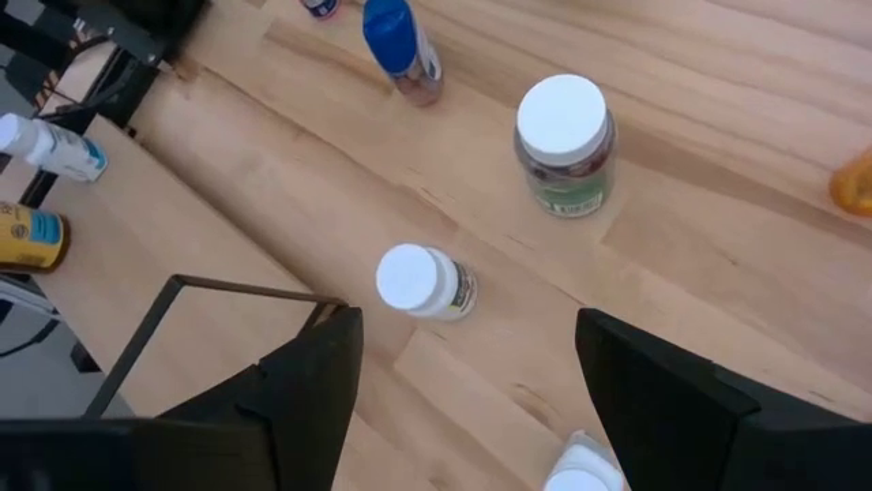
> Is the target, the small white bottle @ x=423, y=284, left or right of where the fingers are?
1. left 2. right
1
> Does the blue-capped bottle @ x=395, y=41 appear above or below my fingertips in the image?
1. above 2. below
1
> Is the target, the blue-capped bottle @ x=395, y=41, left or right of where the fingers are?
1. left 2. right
1
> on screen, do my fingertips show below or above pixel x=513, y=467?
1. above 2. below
1
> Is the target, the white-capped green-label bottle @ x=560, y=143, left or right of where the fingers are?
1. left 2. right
2
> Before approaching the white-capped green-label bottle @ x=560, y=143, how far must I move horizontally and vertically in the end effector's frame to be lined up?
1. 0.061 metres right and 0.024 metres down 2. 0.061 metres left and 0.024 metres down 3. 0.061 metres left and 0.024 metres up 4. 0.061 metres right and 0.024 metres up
4
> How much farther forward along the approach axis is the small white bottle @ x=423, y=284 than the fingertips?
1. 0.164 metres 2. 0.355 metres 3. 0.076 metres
1
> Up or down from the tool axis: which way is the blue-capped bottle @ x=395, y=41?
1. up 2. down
1
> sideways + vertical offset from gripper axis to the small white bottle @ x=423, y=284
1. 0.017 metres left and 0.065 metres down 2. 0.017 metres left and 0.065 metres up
1
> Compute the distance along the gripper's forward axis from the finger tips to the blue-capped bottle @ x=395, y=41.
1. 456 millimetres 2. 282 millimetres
2
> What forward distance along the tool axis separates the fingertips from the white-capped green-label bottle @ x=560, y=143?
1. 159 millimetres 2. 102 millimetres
1
